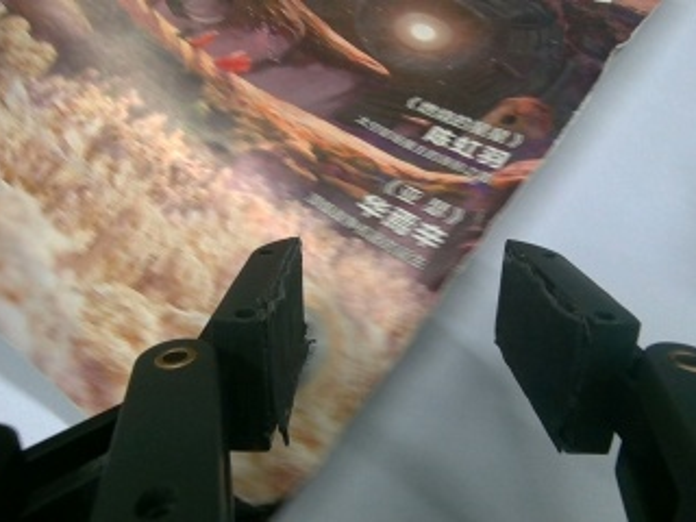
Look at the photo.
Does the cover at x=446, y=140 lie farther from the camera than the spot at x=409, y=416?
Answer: Yes.
